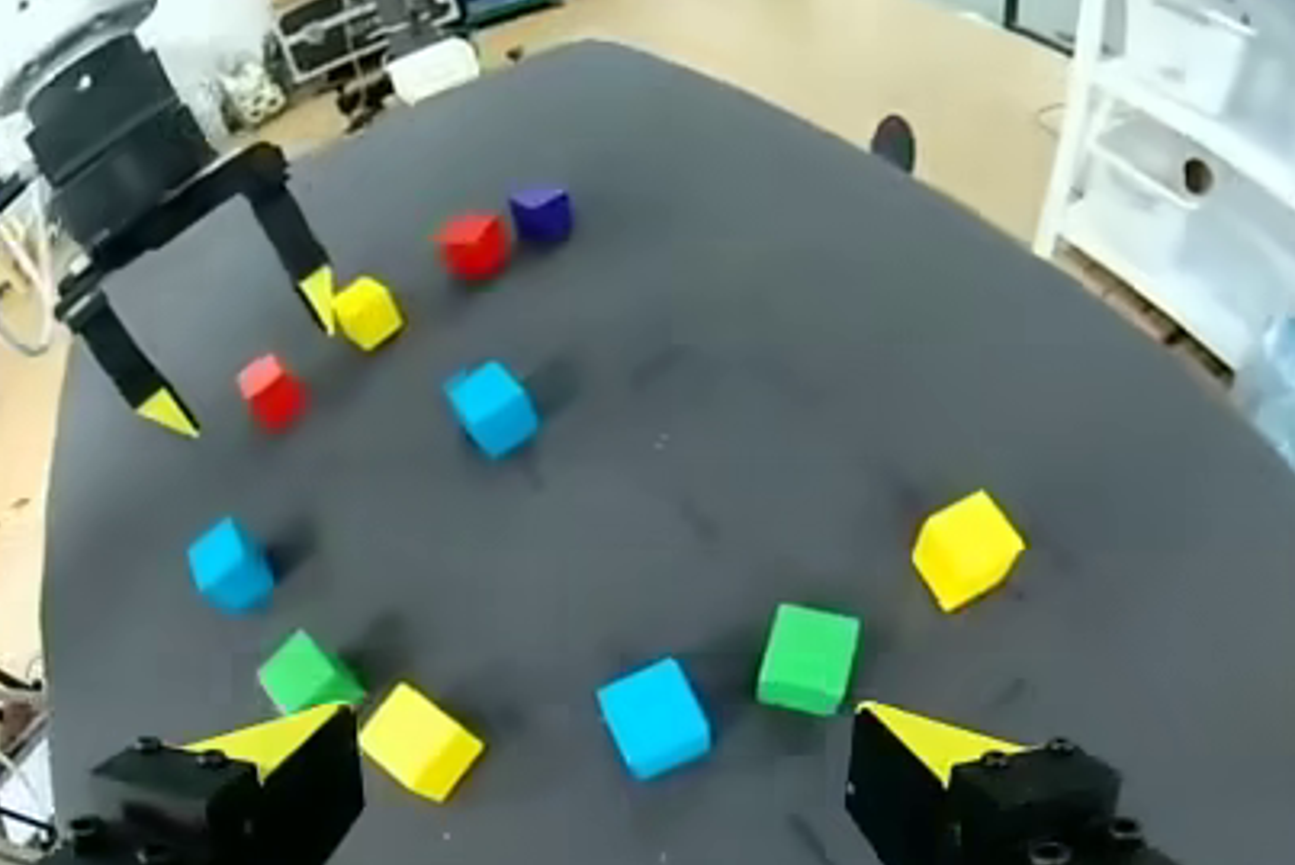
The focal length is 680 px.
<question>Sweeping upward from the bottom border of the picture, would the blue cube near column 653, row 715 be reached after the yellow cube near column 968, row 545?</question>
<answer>no</answer>
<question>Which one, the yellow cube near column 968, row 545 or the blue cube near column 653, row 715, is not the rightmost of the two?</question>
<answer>the blue cube</answer>
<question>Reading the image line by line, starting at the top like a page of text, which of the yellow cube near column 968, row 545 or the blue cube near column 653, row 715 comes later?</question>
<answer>the blue cube</answer>
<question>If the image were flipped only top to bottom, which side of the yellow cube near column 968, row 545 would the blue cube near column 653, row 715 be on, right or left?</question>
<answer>left</answer>
